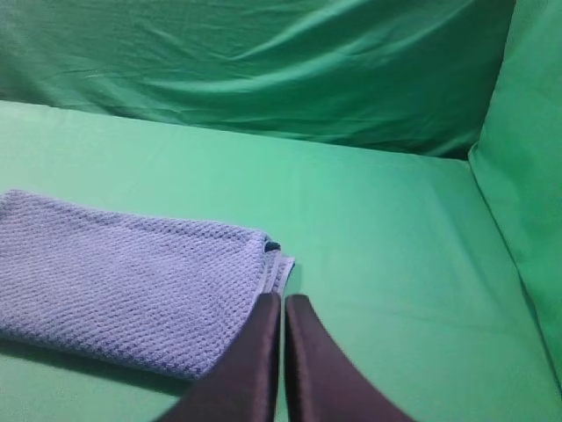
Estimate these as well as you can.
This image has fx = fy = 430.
Camera-wise, pixel (x=22, y=355) or pixel (x=445, y=189), which is closer? Tell me briefly.
Answer: Looks like pixel (x=22, y=355).
Any idea how far the towel @ (x=124, y=281) is from pixel (x=325, y=202)? Tell me briefly.
Answer: It comes to 307 millimetres.
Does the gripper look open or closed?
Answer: It looks closed.
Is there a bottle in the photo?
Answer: No, there is no bottle in view.
Estimate the true distance between pixel (x=504, y=150) and pixel (x=22, y=355). Tell me briefly.
Answer: Approximately 658 millimetres.
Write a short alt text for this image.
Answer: A dark gripper hangs over a green surface where a folded bluish-purple towel lies on the left.
Is pixel (x=534, y=221) farther from the camera than pixel (x=172, y=159)?
Answer: Nope
